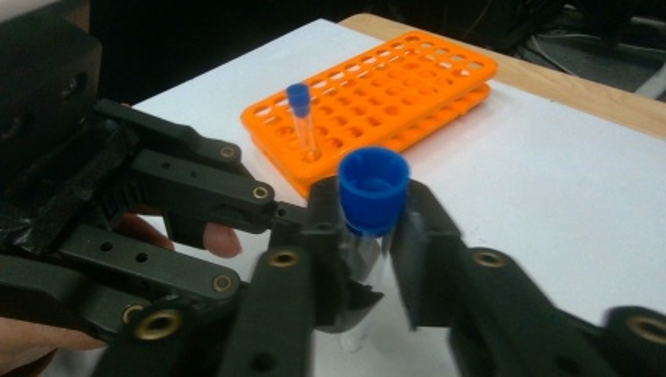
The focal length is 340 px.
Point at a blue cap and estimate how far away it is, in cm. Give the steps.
Pixel: (373, 170)
Endpoints: (373, 148), (373, 236)
Apparent size = 236 - 148 = 88 px
Real size ≈ 2.2 cm
Depth = focal length × real size / apparent size = 340 × 2.2 / 88 = 8.5 cm
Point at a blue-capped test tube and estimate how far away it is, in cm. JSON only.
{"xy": [297, 90], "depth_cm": 23.2}
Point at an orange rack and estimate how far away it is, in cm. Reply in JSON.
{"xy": [387, 98], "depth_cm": 32.2}
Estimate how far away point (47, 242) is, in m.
0.09
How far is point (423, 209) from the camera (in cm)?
8.3
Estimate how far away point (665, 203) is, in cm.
26.4
